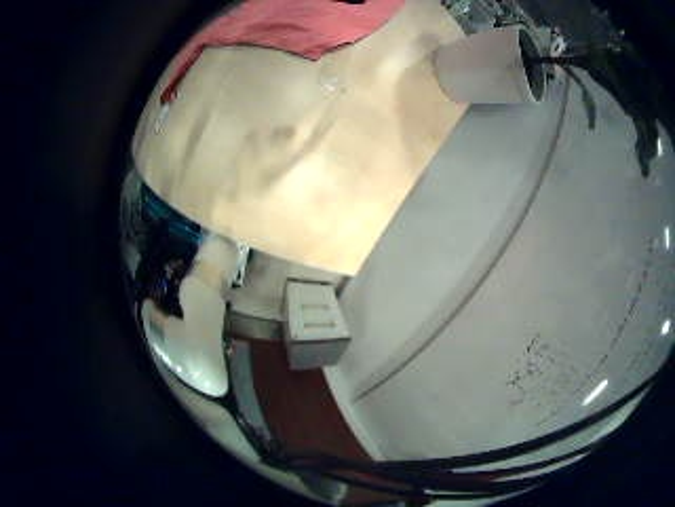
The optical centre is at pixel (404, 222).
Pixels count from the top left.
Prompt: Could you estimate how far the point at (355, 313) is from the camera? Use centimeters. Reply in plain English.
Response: In this image, the depth of the point at (355, 313) is roughly 108.8 centimeters.

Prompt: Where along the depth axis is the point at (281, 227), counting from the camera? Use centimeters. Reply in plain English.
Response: Relative to the camera, the point at (281, 227) sits at a depth of 26.9 centimeters.

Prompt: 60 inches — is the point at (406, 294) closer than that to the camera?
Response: Yep

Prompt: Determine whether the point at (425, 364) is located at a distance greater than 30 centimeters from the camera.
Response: Yep

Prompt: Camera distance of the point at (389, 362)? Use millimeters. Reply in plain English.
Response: In this image, the depth of the point at (389, 362) is roughly 761 millimeters.

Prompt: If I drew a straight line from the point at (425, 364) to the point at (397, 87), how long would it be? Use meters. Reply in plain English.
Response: The point at (425, 364) and the point at (397, 87) sit about 1.058 meters from each other.

